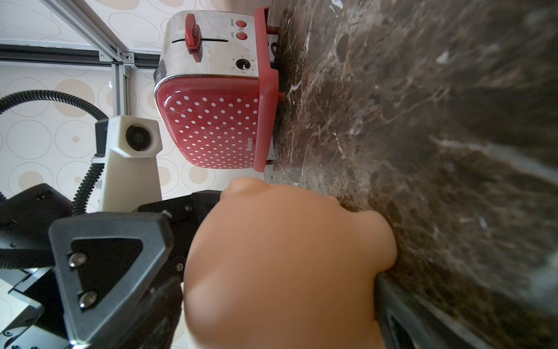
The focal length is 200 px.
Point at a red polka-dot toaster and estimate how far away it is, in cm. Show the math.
Location: (216, 76)
Edge pixels: (154, 93), (278, 89)
Span in pixels = √((278 − 154)² + (93 − 89)²) = 124 px
Real span ≈ 17.3 cm
Distance from the camera = focal length × real span / span in pixels = 200 × 17.3 / 124 = 27.9 cm
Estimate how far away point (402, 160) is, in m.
0.089
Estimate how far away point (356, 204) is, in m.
0.126
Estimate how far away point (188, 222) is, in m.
0.192
